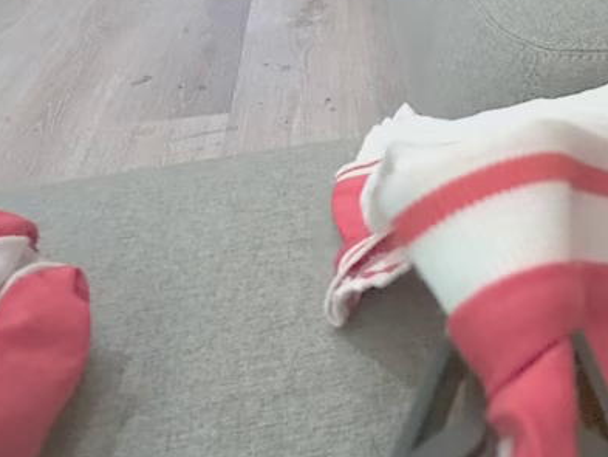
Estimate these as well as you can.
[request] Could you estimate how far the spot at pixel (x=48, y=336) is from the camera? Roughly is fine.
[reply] roughly 19 centimeters
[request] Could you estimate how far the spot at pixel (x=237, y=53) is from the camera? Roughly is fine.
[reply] roughly 134 centimeters
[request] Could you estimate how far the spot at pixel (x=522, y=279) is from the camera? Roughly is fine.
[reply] roughly 8 centimeters
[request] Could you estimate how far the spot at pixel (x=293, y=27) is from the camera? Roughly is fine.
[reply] roughly 140 centimeters
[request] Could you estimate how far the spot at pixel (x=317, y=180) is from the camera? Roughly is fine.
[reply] roughly 30 centimeters
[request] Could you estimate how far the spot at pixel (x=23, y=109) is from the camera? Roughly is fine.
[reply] roughly 128 centimeters
